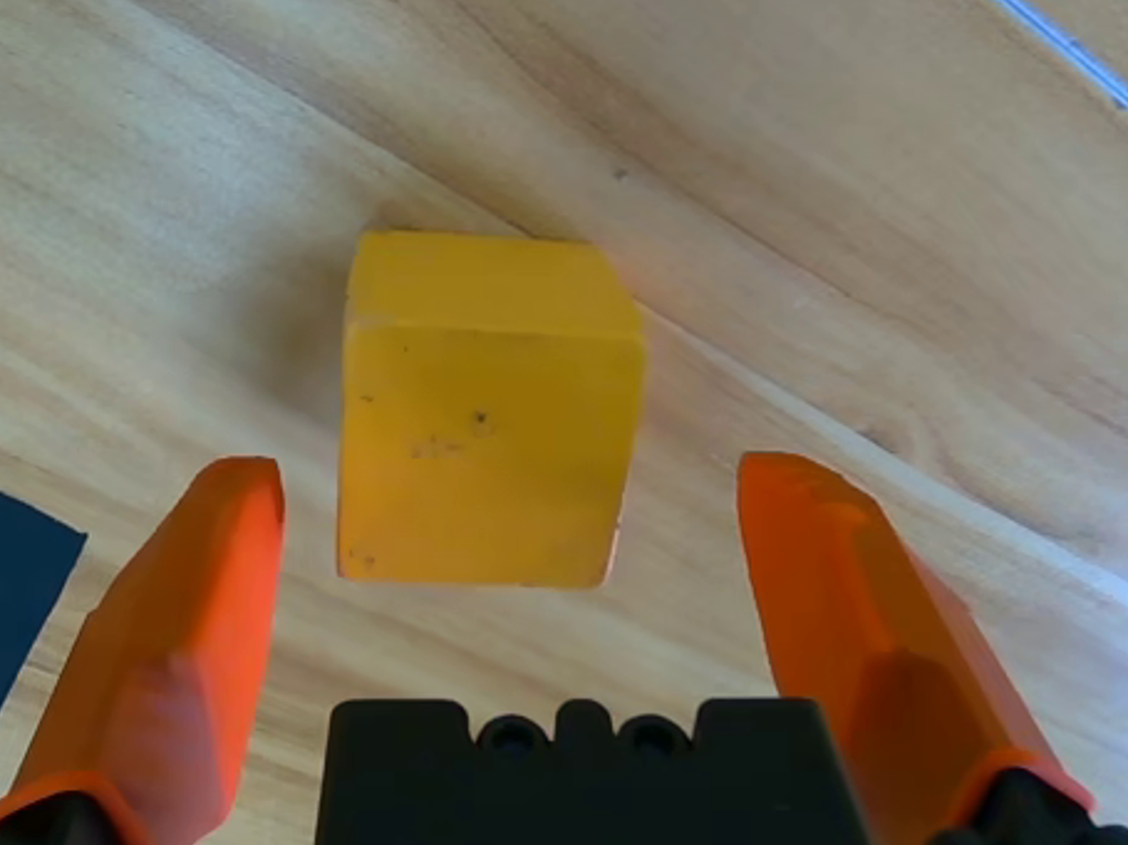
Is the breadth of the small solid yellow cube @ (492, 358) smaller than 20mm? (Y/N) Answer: N
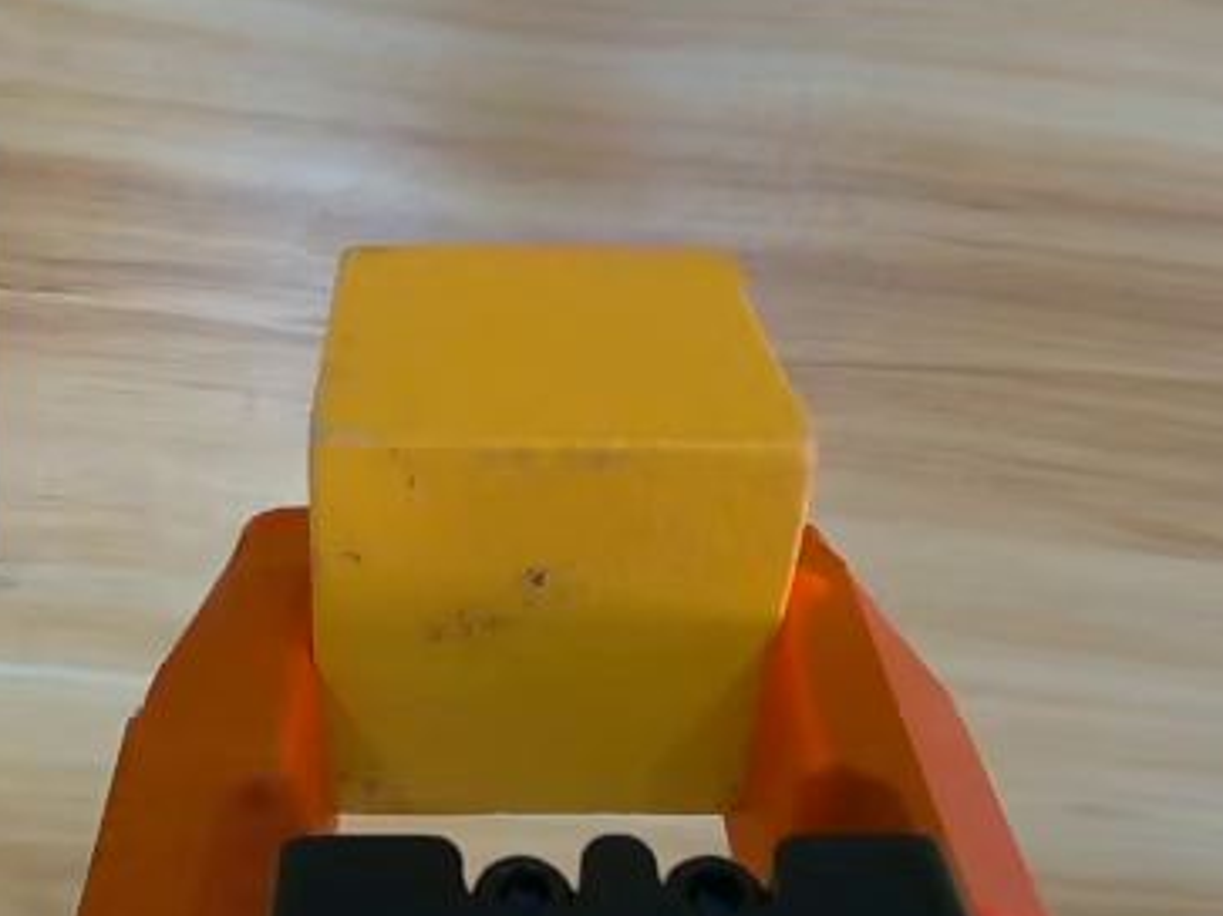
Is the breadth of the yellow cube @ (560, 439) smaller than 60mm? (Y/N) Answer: Y
